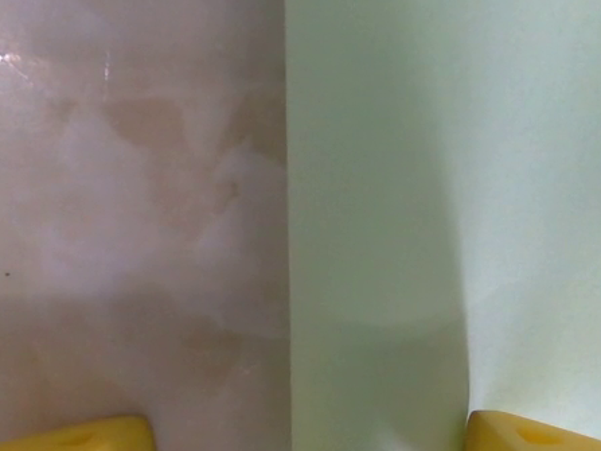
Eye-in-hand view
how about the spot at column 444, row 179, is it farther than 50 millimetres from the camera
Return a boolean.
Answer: True
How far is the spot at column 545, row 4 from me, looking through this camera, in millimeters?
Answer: 83 millimetres
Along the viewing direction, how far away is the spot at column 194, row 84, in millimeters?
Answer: 73 millimetres
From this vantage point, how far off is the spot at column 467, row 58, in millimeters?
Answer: 83 millimetres
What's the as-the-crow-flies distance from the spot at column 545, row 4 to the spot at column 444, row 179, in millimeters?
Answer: 31 millimetres
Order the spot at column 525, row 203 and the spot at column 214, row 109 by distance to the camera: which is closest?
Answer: The spot at column 214, row 109
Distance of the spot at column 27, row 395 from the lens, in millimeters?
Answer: 82 millimetres
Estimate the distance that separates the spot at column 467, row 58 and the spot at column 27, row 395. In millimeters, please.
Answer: 87 millimetres
